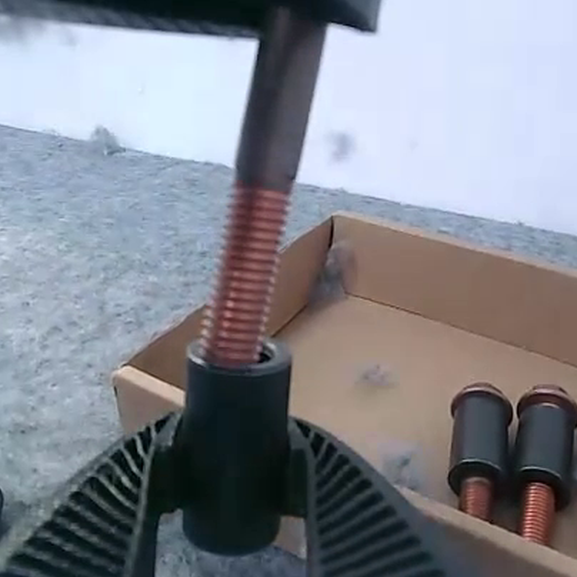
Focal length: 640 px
Along the viewing direction, how far away is the cardboard box at (519, 303)? (Unit: cm) Answer in a sentence.
Answer: The z-distance from the camera to the cardboard box at (519, 303) is 26.7 centimetres.
I'm wondering whether the black sleeve at (237, 410) is less wide than 0.96 centimetres.
Answer: no
In this picture, how far from the camera is the black sleeve at (237, 410)? (Unit: cm) Answer in a sentence.
Answer: The estimated depth of the black sleeve at (237, 410) from the camera is 10.6 centimetres.
